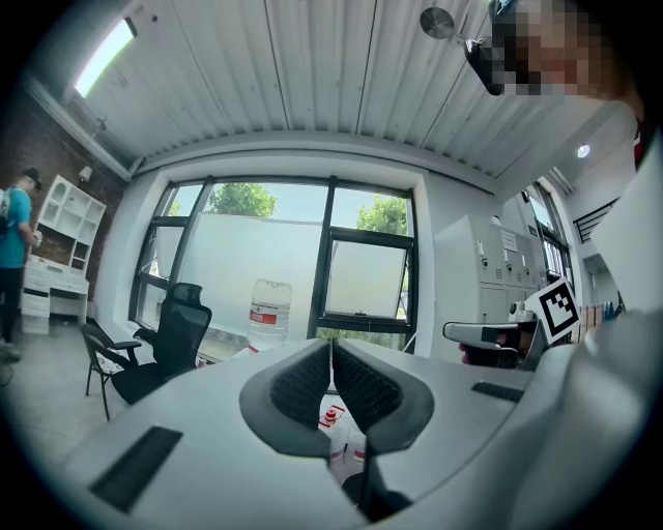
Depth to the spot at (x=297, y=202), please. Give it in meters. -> It's about 1.869 meters away.
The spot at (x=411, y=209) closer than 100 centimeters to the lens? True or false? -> false
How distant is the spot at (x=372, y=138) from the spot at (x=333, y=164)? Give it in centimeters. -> Best guess: 57.8 centimeters.
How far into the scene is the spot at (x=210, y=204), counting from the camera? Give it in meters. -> 1.870 meters or so.
